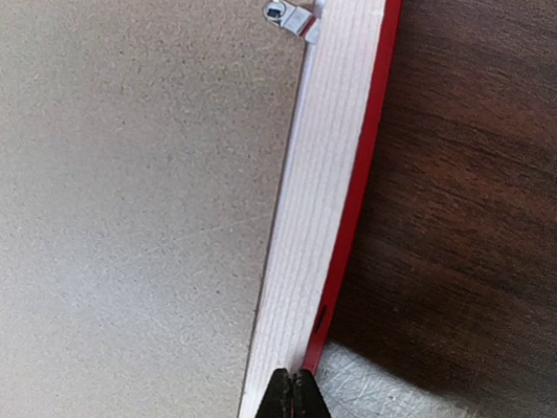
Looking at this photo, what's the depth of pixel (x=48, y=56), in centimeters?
Around 14.8cm.
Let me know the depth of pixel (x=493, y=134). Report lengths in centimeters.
Looks like 8.2cm.
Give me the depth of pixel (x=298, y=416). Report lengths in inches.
It's roughly 2.8in from the lens.
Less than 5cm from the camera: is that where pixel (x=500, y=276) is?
No
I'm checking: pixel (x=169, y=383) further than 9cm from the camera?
Yes
